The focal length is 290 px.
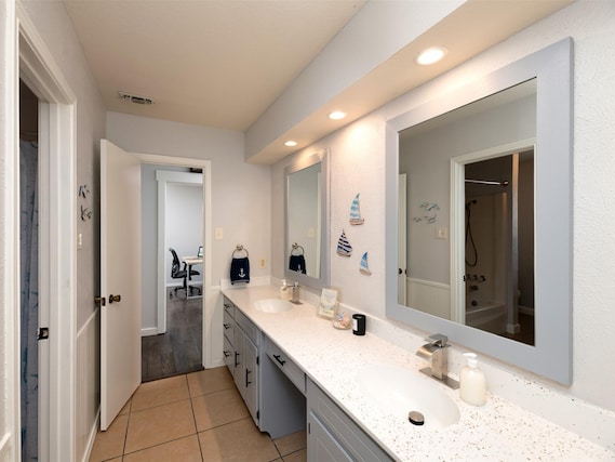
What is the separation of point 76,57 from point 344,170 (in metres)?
1.65

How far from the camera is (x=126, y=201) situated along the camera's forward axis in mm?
2234

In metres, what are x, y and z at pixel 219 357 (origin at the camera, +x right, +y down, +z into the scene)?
(-0.91, 1.29, 2.89)

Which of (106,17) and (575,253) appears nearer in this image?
(575,253)

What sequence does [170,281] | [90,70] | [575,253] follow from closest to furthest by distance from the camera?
1. [575,253]
2. [90,70]
3. [170,281]

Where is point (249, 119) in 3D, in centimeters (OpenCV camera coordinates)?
(-55, -104, 265)

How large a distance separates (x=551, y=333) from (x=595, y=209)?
398 millimetres

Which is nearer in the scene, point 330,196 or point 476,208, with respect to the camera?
point 476,208

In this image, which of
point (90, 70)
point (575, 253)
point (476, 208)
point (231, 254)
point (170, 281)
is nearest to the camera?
point (575, 253)

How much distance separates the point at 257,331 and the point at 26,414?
1.25m

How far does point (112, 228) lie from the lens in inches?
77.4

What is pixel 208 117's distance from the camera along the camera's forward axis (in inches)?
102

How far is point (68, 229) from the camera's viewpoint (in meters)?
1.40

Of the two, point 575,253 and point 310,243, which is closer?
point 575,253

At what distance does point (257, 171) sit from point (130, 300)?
67.4 inches

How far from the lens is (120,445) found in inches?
70.6

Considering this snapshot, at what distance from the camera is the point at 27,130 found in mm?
1806

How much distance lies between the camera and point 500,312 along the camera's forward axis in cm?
113

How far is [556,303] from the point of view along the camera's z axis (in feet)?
3.12

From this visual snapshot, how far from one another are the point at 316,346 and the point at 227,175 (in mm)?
2035

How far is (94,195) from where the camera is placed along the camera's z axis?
1935 mm

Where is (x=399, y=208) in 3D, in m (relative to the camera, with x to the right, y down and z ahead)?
(0.47, -0.12, 1.53)

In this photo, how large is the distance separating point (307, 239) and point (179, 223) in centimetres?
488
